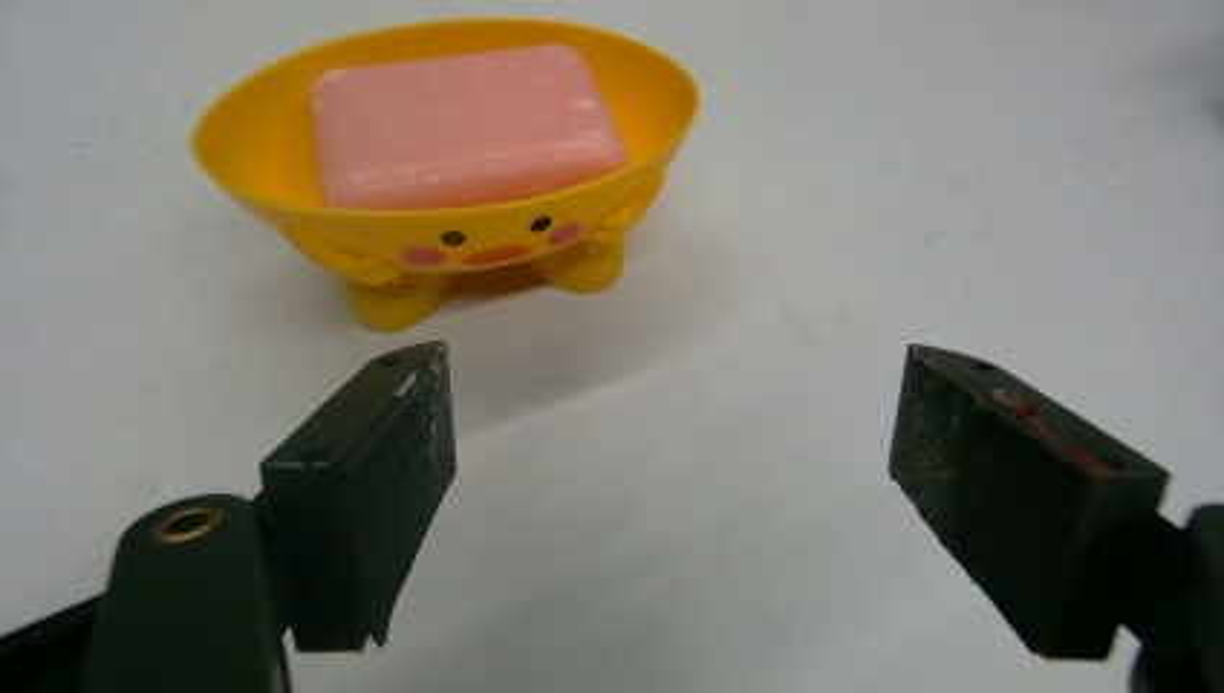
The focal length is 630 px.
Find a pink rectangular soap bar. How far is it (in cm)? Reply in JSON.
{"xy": [474, 128], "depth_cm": 15.6}
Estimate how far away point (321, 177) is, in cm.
14.8
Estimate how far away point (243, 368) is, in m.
0.178
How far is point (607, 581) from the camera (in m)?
0.157
